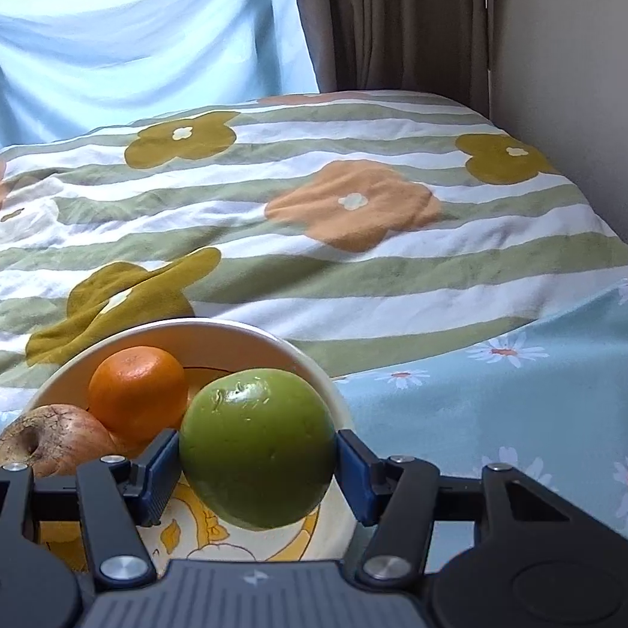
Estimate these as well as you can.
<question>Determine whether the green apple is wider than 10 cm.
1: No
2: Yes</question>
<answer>1</answer>
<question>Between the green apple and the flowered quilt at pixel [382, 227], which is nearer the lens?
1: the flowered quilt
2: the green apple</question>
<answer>2</answer>
